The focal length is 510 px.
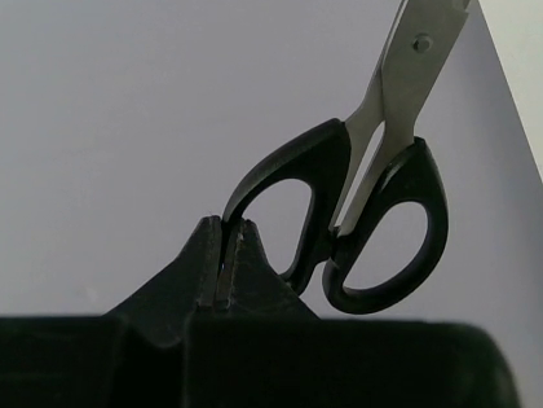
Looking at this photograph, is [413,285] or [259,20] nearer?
[413,285]

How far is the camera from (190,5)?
0.480 metres

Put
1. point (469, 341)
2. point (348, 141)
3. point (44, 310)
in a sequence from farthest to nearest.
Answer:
point (44, 310), point (348, 141), point (469, 341)

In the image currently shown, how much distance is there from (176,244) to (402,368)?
42.3 cm

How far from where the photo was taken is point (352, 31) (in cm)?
49.0

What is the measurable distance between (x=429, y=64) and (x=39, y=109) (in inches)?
16.49

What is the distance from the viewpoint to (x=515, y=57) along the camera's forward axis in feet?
1.437

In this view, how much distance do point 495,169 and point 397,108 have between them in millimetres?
394

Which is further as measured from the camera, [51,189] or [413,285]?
[51,189]

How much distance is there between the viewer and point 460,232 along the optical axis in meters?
0.469

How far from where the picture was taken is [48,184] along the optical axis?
0.443 metres

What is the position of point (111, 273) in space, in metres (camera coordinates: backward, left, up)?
(-0.437, 0.138, -0.060)

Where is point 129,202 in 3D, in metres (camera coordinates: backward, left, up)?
(-0.447, 0.126, 0.001)

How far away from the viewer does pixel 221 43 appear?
47.7cm

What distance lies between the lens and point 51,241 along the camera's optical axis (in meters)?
0.436

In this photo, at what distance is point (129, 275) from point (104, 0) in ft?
0.864

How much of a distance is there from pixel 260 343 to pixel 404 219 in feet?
1.475

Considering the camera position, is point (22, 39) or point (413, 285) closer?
point (413, 285)

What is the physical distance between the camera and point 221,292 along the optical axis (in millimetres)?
92

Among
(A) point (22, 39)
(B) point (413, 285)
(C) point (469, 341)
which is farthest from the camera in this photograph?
(A) point (22, 39)

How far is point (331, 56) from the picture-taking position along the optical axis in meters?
0.485

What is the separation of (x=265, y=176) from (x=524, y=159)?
1.336ft

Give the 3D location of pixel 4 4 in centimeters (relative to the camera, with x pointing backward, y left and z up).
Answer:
(-46.3, 25.7, 19.1)
